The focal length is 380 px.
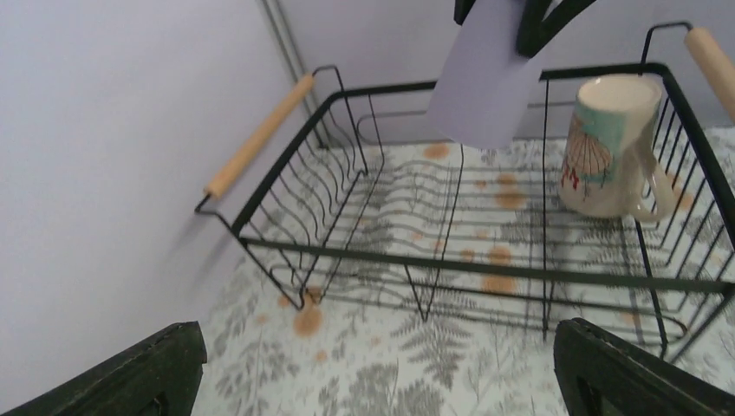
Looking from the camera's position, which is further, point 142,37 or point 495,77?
point 142,37

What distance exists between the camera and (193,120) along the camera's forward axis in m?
0.49

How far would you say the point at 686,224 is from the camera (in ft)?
1.42

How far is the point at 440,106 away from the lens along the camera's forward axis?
30.4 centimetres

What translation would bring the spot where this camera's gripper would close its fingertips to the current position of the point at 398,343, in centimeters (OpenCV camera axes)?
(3.1, 12.0, 32.7)

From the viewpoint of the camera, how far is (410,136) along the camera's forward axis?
0.74 meters

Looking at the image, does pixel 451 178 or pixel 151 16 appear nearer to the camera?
pixel 151 16

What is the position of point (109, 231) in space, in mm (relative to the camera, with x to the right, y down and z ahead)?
(-275, 26, 394)

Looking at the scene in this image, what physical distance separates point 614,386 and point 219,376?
1.551 ft

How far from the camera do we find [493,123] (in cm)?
29.0

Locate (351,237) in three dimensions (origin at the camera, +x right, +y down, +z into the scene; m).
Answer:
(-0.026, 0.045, 0.562)

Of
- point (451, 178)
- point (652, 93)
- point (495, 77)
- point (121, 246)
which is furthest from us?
point (451, 178)

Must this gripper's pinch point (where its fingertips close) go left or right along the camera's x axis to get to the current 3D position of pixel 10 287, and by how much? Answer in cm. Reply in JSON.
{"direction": "left", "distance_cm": 30.8}

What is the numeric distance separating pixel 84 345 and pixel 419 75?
60.0 cm

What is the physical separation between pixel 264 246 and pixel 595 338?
12.81 inches

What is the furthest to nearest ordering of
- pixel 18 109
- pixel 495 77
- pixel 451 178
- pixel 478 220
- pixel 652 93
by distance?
pixel 451 178 → pixel 478 220 → pixel 652 93 → pixel 18 109 → pixel 495 77

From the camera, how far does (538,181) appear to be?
1.799 feet

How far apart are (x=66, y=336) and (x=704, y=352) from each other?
1.965ft

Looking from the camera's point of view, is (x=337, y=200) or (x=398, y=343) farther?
(x=337, y=200)

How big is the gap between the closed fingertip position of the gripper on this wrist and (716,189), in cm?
32.9

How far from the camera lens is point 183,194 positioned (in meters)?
0.48

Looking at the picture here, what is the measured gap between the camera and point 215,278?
54.1cm

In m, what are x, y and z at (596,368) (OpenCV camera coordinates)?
(0.047, 0.033, 0.076)

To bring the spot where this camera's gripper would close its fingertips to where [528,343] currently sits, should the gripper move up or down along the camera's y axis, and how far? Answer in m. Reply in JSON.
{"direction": "down", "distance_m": 0.107}

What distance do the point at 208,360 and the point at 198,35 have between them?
425 millimetres

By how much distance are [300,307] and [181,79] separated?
0.33 metres

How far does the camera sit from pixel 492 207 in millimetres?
534
